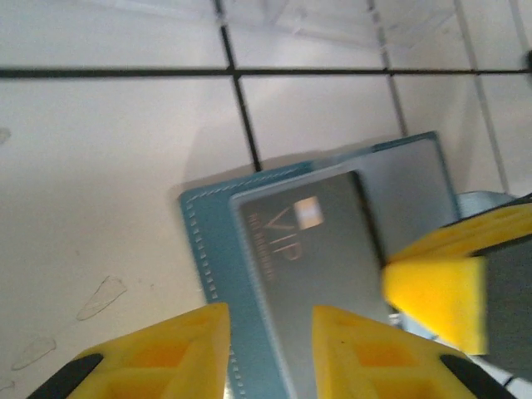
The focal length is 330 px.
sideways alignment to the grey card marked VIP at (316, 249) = 19 mm to the right
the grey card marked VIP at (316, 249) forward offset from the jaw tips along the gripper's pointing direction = 41 mm
